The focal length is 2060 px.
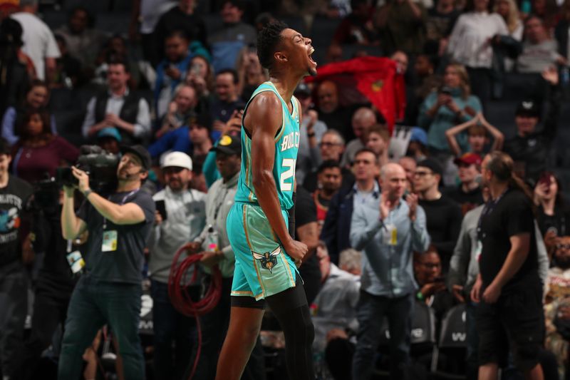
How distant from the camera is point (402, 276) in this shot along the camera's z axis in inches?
593

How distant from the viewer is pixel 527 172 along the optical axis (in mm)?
20453

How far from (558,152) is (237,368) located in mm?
14307

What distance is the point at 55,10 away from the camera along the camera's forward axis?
92.3ft

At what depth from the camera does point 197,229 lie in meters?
15.2

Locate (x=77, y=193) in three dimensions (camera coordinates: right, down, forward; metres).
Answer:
(-1.57, 0.03, 15.58)

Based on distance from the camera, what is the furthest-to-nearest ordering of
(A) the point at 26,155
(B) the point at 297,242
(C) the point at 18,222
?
(A) the point at 26,155
(C) the point at 18,222
(B) the point at 297,242

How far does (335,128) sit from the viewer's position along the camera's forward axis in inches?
846

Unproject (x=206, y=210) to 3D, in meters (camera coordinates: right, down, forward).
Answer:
(-0.54, 0.14, 14.12)

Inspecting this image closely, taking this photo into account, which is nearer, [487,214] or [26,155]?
[487,214]

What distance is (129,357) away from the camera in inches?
516

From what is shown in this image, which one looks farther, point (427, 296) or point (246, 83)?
point (246, 83)

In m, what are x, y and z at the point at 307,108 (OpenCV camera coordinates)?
(0.22, -0.81, 20.42)

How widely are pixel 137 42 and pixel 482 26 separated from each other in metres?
5.02

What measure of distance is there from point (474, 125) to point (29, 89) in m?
4.64

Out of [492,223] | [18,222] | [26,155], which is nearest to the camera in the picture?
[492,223]

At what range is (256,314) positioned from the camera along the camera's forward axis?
31.4 feet

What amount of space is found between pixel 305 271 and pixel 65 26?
12.5m

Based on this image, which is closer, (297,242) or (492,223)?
(297,242)

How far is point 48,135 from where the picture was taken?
19.0m

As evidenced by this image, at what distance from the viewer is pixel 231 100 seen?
20094 mm

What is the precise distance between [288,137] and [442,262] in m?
8.28

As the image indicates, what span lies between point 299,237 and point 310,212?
0.19 m
